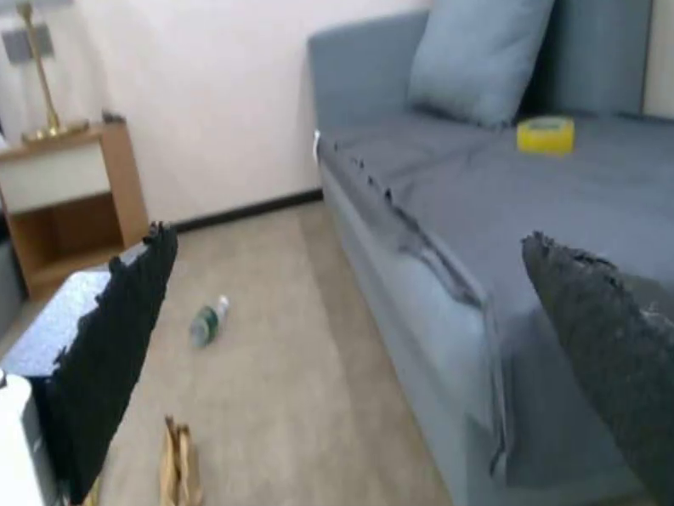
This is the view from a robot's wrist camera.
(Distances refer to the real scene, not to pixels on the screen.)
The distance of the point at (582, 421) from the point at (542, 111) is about 0.955 m.
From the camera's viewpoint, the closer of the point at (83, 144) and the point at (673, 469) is the point at (673, 469).
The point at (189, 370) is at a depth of 1.088 m.
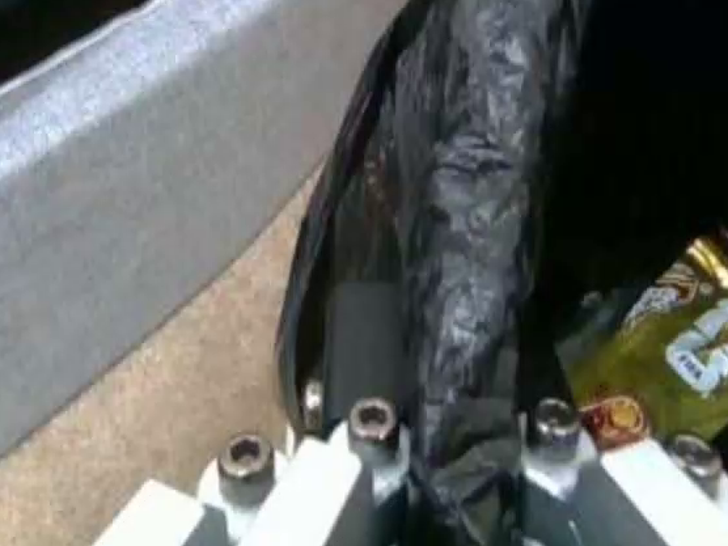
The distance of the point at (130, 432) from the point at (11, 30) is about 0.224 m.
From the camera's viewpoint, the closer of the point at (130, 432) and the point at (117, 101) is the point at (117, 101).
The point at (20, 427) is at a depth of 0.444 m.
